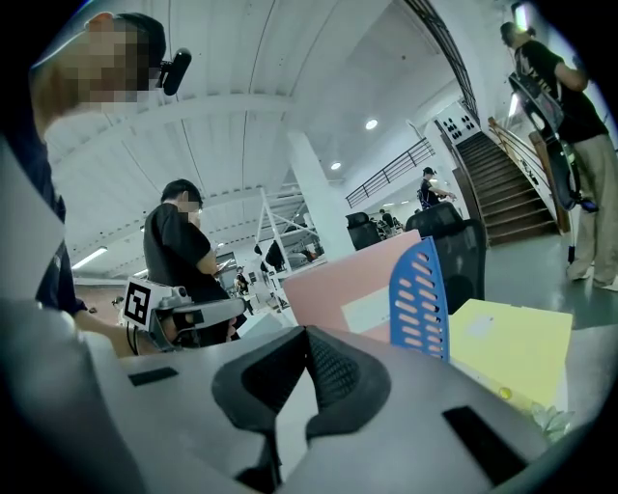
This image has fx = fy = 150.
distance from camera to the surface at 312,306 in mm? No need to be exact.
It's roughly 206 mm from the lens.
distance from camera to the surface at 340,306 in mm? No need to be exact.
It's roughly 204 mm from the lens.
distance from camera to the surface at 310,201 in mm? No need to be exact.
It's roughly 1558 mm from the lens.
